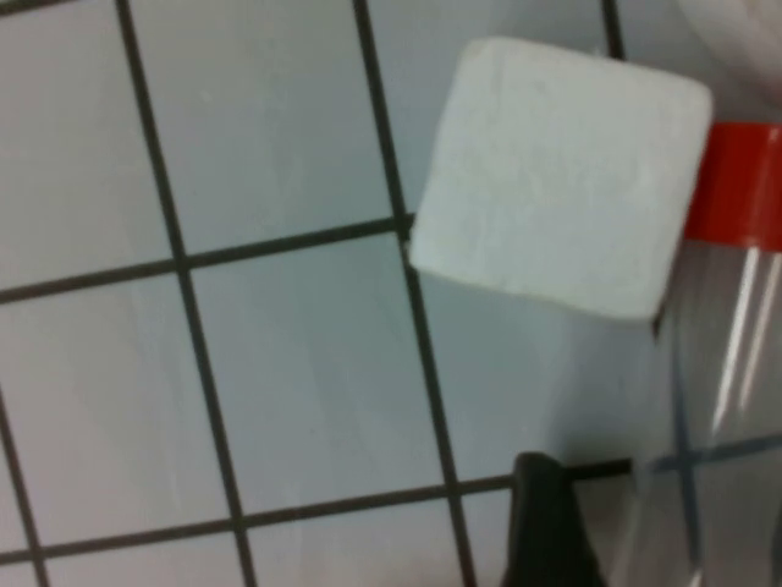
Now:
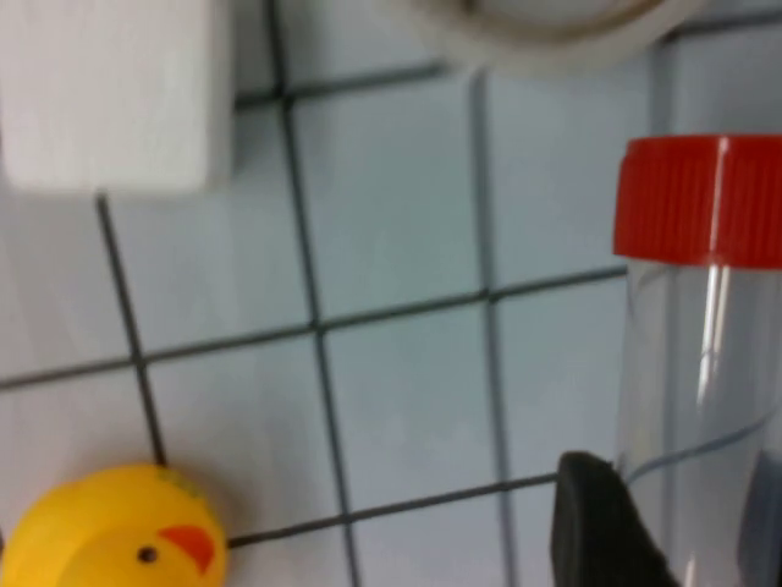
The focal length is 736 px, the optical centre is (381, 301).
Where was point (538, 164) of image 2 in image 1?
out of view
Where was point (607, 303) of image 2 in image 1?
out of view
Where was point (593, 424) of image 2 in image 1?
out of view
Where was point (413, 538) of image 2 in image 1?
out of view
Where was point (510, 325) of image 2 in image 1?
out of view
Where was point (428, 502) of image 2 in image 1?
out of view
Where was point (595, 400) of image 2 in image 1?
out of view
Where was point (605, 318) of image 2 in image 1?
out of view
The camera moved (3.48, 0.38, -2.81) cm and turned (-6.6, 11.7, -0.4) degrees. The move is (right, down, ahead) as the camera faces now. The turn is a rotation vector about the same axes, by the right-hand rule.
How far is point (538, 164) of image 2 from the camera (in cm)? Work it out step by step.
Match in image 1: out of view, so can't triangulate
Depth by eye ≈ 16.9 cm
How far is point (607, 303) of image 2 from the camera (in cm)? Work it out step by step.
Match in image 1: out of view, so can't triangulate
Depth by eye ≈ 18.2 cm
